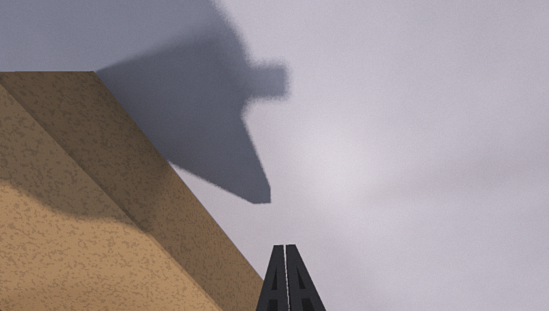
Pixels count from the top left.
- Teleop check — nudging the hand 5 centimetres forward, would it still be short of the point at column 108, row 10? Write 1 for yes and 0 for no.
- 0
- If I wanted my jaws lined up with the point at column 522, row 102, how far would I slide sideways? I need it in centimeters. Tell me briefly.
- 10.8 centimetres to the right or so.
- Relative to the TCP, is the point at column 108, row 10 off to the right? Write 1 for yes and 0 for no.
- 0
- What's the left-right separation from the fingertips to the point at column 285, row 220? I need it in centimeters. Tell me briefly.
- 0.2 centimetres to the right or so.
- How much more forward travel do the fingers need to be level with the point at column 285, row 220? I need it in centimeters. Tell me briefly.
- Close to 2.8 centimetres.
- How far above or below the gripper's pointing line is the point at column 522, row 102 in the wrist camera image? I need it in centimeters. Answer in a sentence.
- You need 5.9 centimetres up.
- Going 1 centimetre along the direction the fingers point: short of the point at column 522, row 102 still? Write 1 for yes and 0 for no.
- 1
